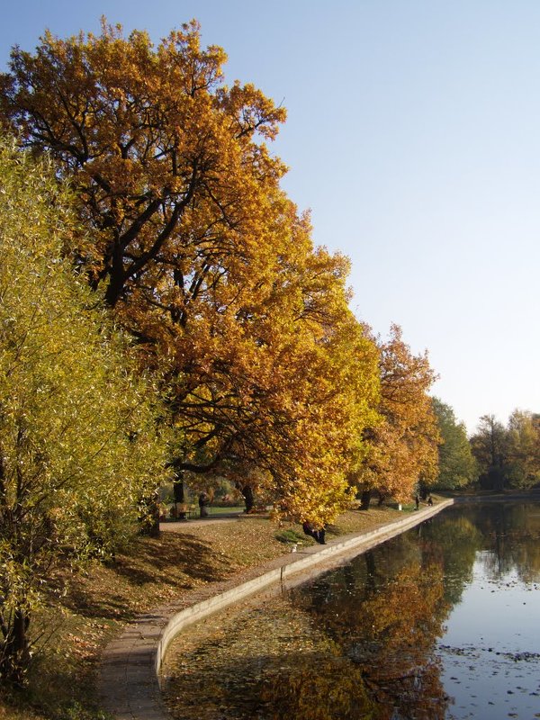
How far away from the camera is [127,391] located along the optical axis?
1095 centimetres

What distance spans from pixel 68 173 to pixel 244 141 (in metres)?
5.17

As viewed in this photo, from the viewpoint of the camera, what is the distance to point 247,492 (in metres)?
35.2

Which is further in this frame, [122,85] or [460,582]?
[460,582]

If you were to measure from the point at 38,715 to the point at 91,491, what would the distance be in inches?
110

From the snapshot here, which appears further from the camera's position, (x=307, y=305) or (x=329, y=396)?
(x=307, y=305)

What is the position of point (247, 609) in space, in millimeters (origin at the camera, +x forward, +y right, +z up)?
(18766, -663, -7220)

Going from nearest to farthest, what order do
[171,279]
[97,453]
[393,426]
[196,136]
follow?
[97,453], [196,136], [171,279], [393,426]

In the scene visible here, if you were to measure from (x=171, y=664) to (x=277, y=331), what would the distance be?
31.1 ft

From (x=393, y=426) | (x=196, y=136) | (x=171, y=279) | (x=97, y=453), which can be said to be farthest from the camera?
(x=393, y=426)

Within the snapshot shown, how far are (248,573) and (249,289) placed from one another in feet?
32.9

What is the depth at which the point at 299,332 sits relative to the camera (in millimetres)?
22344

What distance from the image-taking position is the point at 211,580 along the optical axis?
20953 millimetres

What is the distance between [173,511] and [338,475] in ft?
61.7

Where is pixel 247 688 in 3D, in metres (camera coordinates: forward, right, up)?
(11.59, -0.39, -5.88)

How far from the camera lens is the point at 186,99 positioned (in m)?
18.0

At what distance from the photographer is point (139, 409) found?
36.4ft

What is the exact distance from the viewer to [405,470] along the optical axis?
1930 inches

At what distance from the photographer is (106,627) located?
14.3m

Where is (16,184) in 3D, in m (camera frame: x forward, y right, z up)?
(10.05, -3.92, 2.71)

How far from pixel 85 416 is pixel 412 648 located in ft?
32.9

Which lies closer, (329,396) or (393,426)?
(329,396)

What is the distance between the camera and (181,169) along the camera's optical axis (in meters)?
19.3
